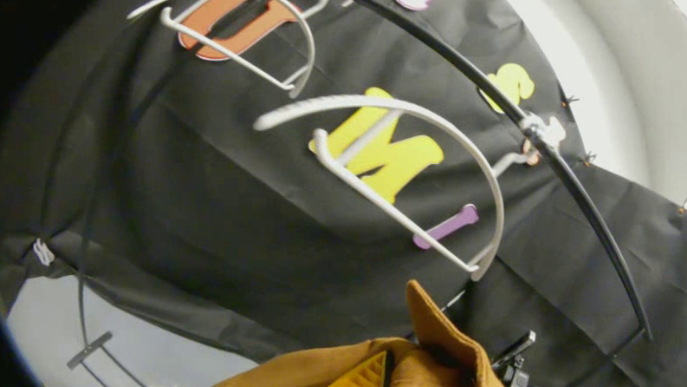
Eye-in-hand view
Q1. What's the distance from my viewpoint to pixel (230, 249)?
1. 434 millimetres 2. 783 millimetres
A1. 2.

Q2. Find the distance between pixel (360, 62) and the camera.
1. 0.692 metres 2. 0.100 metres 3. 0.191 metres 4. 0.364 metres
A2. 1.

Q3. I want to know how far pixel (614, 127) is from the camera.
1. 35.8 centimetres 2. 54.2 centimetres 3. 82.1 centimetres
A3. 3.

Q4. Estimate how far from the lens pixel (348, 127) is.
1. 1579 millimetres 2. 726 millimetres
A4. 2.

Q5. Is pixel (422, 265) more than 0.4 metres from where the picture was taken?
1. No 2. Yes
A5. 2.

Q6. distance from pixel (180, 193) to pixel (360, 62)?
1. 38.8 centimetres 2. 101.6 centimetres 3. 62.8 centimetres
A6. 3.

